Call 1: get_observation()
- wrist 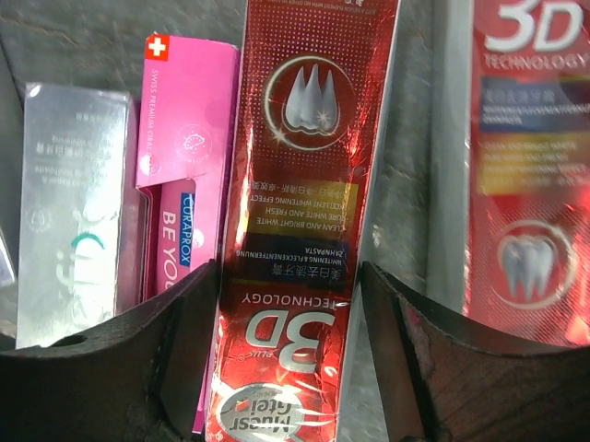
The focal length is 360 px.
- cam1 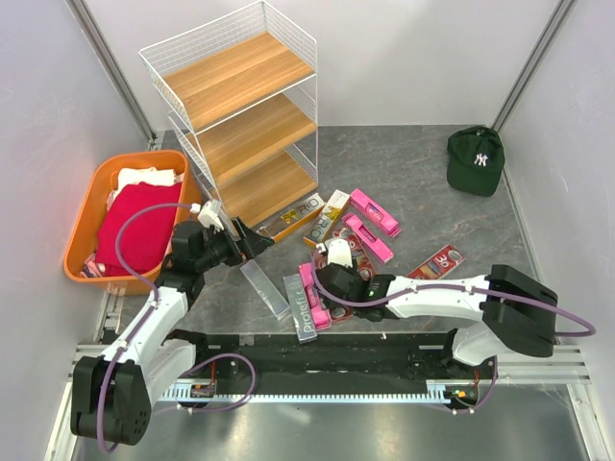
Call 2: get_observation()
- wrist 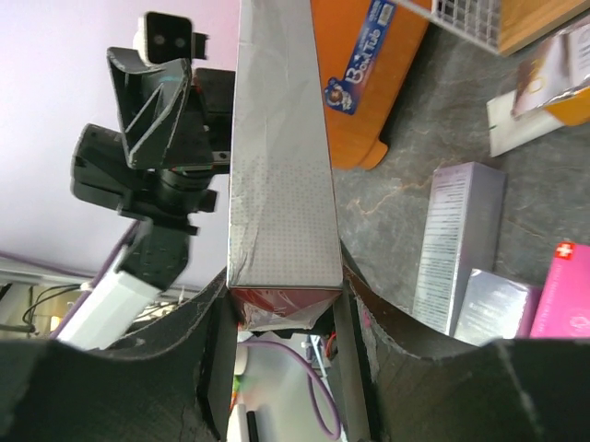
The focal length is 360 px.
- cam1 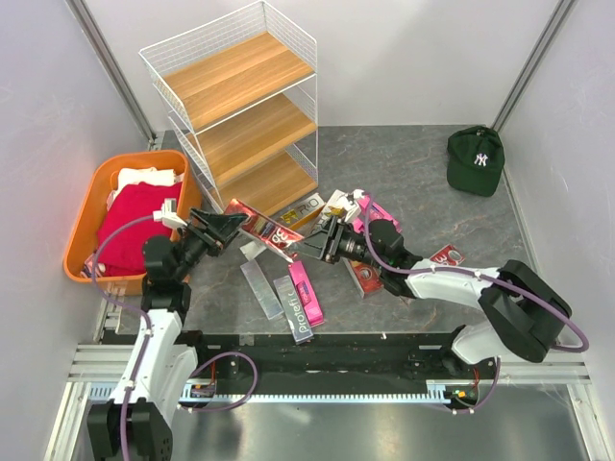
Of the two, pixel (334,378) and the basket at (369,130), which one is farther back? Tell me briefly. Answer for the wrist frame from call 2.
The basket at (369,130) is the more distant one.

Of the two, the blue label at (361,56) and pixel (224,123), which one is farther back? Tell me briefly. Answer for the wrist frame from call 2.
I'd go with the blue label at (361,56).

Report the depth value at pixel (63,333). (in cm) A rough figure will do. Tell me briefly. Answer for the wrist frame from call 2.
I'd estimate 40 cm.

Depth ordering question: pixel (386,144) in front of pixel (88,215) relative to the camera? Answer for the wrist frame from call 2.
yes

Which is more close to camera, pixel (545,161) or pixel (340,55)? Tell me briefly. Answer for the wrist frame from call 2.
The nearer one is pixel (545,161).

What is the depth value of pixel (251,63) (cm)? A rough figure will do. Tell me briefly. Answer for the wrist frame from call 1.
That's 13 cm.

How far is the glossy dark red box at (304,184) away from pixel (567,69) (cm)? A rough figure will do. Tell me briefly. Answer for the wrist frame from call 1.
Estimated: 11 cm.

